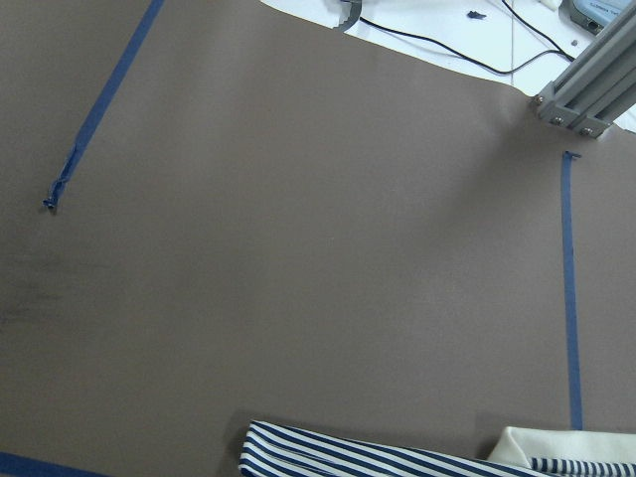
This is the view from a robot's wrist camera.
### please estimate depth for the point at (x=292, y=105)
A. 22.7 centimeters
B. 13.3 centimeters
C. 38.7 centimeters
C. 38.7 centimeters

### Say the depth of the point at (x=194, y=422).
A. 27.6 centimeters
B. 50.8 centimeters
A. 27.6 centimeters

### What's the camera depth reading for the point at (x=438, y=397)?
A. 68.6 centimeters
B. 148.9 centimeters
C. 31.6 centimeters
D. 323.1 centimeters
C. 31.6 centimeters

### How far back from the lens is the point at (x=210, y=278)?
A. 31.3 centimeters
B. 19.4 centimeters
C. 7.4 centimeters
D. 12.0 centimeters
A. 31.3 centimeters

